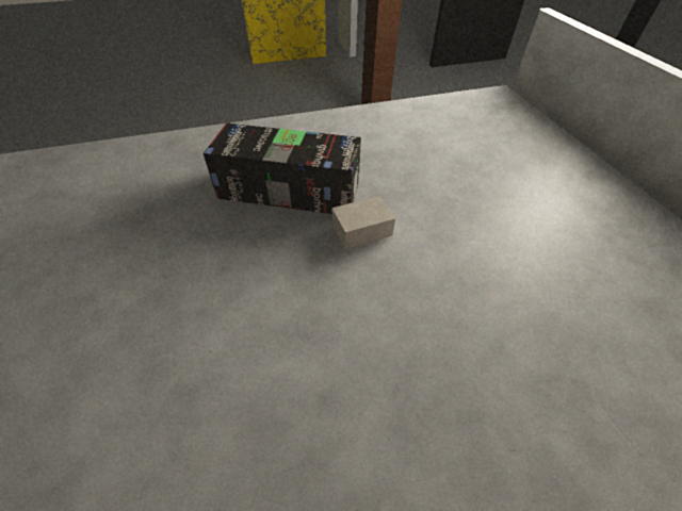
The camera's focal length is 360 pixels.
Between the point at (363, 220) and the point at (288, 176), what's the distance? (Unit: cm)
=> 12.7
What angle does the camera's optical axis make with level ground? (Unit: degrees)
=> 49
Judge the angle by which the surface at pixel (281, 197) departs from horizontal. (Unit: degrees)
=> 90
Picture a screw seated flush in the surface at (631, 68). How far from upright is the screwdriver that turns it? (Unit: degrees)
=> 90
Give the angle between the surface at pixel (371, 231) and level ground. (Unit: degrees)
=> 89
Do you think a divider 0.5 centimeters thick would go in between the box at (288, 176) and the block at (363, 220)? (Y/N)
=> Y
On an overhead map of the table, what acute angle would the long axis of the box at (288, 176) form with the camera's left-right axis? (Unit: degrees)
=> 11
